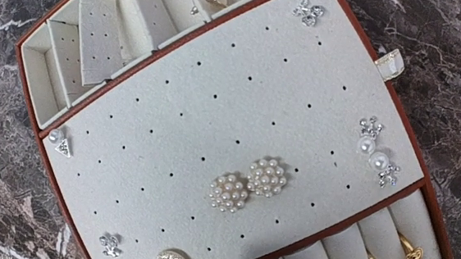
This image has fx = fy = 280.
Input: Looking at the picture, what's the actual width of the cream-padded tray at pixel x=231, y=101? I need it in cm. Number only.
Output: 8.5
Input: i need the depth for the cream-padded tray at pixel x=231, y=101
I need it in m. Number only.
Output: 0.101
